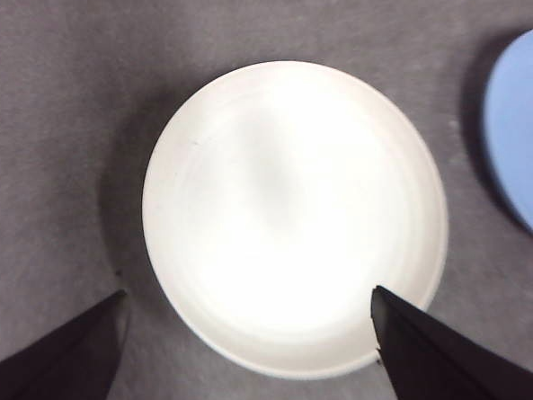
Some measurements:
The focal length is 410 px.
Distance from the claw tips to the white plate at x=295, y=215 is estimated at 17 cm.
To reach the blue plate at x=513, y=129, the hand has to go right.
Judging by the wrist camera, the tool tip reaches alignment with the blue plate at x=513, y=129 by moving up.
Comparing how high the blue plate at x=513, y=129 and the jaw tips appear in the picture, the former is higher.
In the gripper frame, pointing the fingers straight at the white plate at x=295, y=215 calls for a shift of 3 cm right and 4 cm down.
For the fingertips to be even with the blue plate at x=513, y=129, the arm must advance 22 cm.
